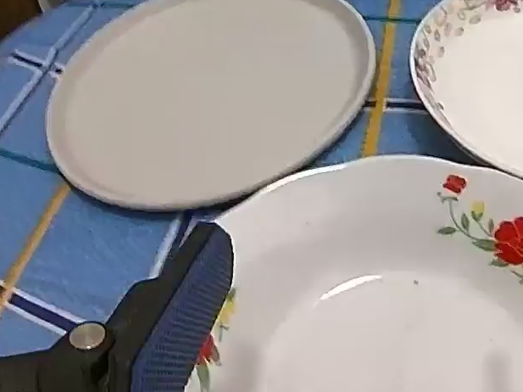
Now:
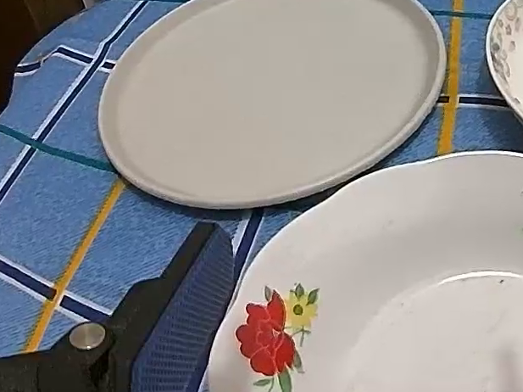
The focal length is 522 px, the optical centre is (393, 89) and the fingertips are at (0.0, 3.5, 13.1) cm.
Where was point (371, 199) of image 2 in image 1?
[290, 202]
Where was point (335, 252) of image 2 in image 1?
[255, 253]
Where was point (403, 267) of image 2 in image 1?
[320, 268]
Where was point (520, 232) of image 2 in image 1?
[434, 235]
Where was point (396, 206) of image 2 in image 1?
[313, 208]
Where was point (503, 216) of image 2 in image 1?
[418, 220]
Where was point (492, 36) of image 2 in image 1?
[418, 42]
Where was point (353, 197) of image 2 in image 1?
[273, 199]
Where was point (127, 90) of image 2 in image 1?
[75, 95]
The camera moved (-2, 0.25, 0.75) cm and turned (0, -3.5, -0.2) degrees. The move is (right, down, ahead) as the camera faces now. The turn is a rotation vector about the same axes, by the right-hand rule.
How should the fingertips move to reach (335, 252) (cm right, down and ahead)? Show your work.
Match in image 1: (255, 253)
Lens distortion: too large to triangulate
Estimated depth ≈ 17.9 cm
Right of the camera ≈ -2.1 cm
Down from the camera ≈ 5.8 cm
From the fingertips = (right, down, depth) − fingertips = (-2.1, 5.8, 17.9) − (0.0, 3.5, 13.1) = (-2.1, 2.3, 4.8) cm
Between the fingers? no
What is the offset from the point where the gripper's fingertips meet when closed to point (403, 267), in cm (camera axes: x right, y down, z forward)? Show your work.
Match in image 1: (320, 268)
Lens distortion: too large to triangulate
Estimated depth ≈ 18.5 cm
Right of the camera ≈ 0.4 cm
Down from the camera ≈ 6.6 cm
From the fingertips = (right, down, depth) − fingertips = (0.4, 6.6, 18.5) − (0.0, 3.5, 13.1) = (0.4, 3.1, 5.4) cm
Between the fingers? no
